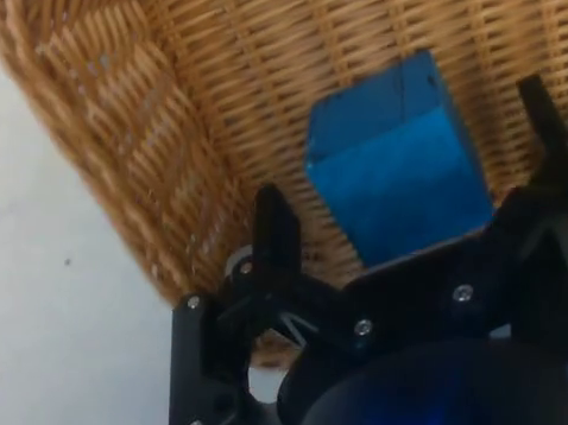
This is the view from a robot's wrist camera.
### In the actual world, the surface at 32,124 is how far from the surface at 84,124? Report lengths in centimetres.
Roughly 8 centimetres in a straight line.

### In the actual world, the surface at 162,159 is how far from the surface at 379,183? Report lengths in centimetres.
Roughly 9 centimetres in a straight line.

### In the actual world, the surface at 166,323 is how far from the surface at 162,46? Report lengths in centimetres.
Roughly 15 centimetres in a straight line.

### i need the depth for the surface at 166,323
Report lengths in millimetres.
Its depth is about 374 millimetres.

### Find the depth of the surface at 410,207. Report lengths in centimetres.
Roughly 24 centimetres from the viewpoint.

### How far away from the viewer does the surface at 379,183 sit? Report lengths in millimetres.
Roughly 235 millimetres from the viewpoint.

